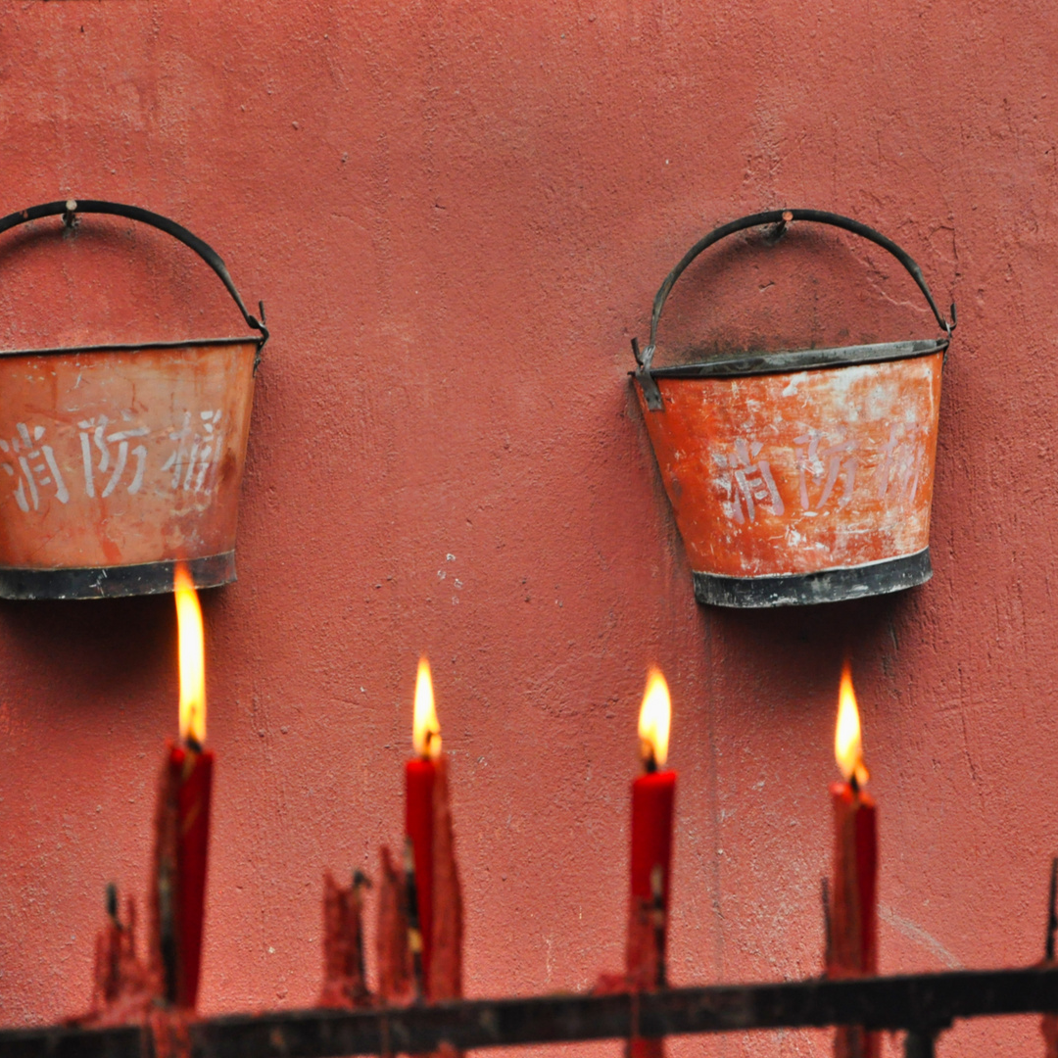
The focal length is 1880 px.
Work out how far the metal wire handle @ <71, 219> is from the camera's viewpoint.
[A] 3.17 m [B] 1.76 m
B
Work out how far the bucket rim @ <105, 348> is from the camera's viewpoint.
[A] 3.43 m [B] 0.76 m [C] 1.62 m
C
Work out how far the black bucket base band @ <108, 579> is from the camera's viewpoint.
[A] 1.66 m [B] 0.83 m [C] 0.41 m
A
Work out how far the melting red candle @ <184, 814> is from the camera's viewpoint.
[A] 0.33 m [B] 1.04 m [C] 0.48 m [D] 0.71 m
B
